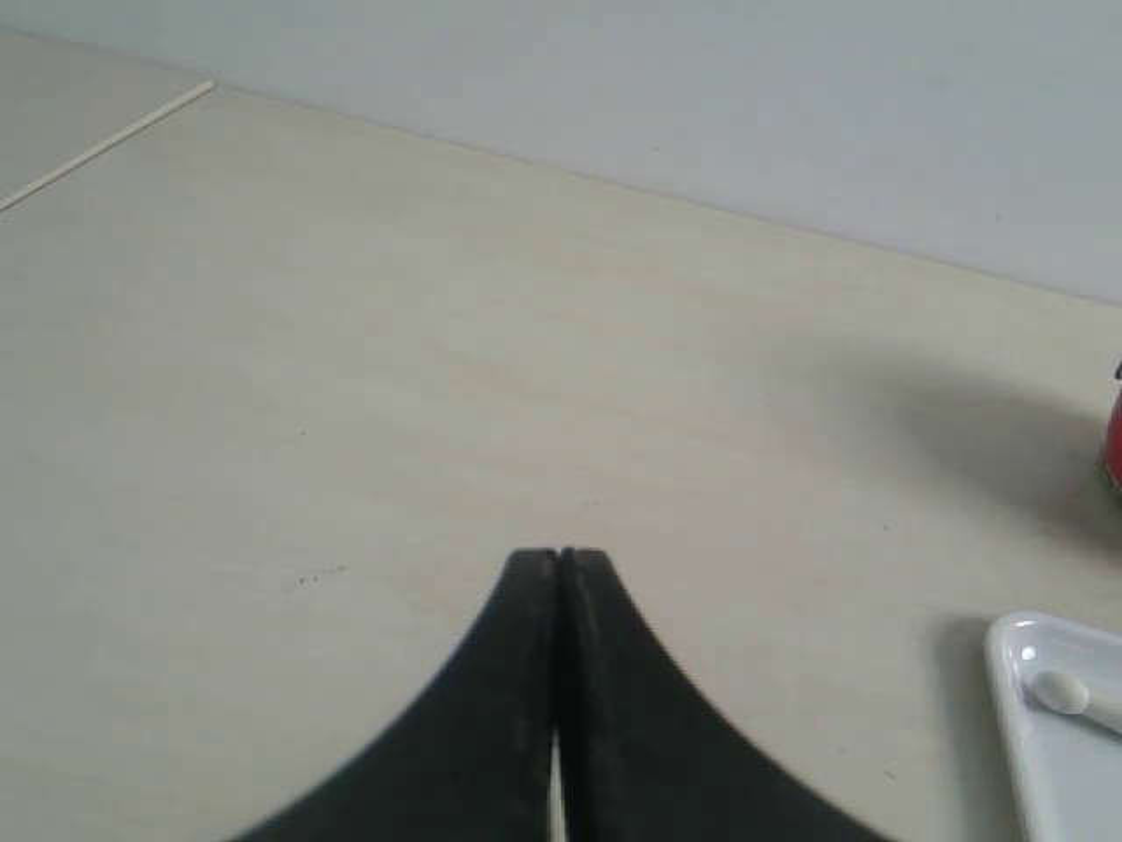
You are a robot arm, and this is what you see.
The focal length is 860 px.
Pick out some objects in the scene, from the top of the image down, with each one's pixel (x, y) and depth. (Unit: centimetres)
- red can: [1112, 449]; 45.0 cm
- white spoon: [1059, 692]; 33.8 cm
- white plastic tray: [1066, 772]; 31.0 cm

